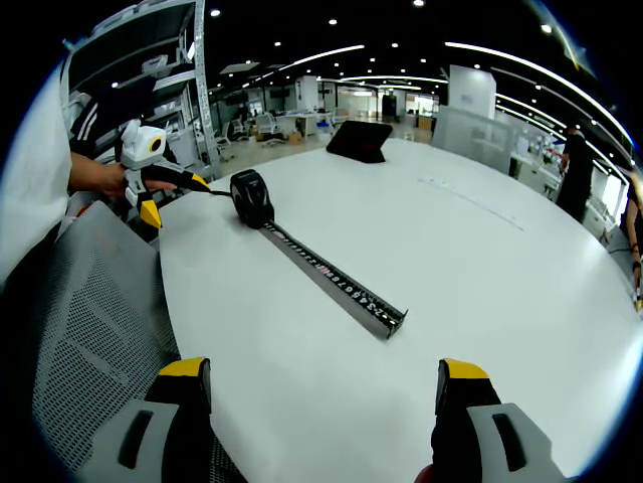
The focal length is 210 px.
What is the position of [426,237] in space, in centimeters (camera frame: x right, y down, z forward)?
(14.8, -2.6, 28.2)

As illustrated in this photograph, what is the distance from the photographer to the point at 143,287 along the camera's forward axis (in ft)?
0.705

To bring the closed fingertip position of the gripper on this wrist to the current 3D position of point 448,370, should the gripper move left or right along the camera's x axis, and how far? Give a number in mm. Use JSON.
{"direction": "right", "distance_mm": 53}

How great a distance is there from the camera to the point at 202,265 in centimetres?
26.1

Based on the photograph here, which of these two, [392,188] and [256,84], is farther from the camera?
[256,84]

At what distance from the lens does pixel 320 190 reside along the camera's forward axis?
412 mm

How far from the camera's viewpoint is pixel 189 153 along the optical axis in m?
0.955

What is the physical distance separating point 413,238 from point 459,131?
42.11 inches

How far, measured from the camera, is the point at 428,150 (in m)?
0.725

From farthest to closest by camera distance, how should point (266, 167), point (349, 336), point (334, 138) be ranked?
point (334, 138) → point (266, 167) → point (349, 336)

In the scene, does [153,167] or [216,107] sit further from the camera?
[216,107]

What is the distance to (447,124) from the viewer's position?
2.857 feet

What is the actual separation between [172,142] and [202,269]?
3.573 feet

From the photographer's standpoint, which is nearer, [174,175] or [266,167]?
[174,175]

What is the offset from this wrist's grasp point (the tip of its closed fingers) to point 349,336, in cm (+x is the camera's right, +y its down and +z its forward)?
(1.9, 1.0, 5.4)

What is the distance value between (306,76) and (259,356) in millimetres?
6342

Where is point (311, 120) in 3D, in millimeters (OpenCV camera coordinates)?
(-272, -3116, 4182)

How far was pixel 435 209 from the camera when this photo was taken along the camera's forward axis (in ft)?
1.131

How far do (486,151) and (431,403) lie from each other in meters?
1.240

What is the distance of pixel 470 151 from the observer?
84.9 cm

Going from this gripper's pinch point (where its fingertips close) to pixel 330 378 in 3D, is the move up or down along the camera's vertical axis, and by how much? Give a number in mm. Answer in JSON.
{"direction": "down", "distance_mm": 36}

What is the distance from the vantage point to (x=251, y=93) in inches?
169.68

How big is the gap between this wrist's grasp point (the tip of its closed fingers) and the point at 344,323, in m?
0.066

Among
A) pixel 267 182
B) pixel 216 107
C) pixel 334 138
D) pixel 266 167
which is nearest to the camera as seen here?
pixel 267 182

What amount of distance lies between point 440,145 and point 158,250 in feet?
4.236

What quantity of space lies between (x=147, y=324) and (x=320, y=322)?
0.210 meters

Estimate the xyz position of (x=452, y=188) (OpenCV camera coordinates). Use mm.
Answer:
(306, -160, 422)
